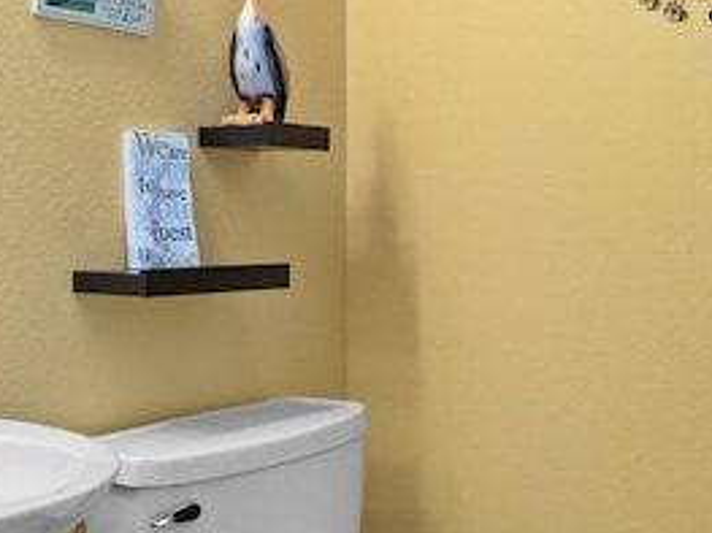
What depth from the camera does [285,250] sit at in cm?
211

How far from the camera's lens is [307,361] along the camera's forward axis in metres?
2.16

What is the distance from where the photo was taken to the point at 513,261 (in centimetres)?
204

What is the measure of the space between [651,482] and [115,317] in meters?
0.83

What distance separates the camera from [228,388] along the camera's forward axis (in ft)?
6.58

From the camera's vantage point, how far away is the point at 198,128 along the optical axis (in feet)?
6.29

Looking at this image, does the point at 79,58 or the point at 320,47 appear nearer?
the point at 79,58

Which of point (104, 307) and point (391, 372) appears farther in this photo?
point (391, 372)

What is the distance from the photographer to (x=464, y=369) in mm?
2102

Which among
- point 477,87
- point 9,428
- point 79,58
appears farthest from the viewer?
point 477,87

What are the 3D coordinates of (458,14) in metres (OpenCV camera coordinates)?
(0.17, -0.42, 2.08)

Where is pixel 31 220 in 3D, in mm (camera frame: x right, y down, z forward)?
(-423, -61, 1679)

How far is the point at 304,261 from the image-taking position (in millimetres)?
2150

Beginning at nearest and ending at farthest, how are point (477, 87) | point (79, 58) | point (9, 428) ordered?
point (9, 428) → point (79, 58) → point (477, 87)

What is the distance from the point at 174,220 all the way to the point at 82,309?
185mm

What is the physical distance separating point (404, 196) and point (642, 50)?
485 mm

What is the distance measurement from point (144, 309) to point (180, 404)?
0.16 metres

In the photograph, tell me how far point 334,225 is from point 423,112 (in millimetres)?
255

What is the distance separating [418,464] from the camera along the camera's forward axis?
2.16 metres

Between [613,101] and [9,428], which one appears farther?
[613,101]

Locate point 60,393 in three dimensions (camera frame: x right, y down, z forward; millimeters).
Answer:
(-394, 170, 1732)

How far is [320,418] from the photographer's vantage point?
1865mm

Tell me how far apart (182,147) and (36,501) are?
2.79ft
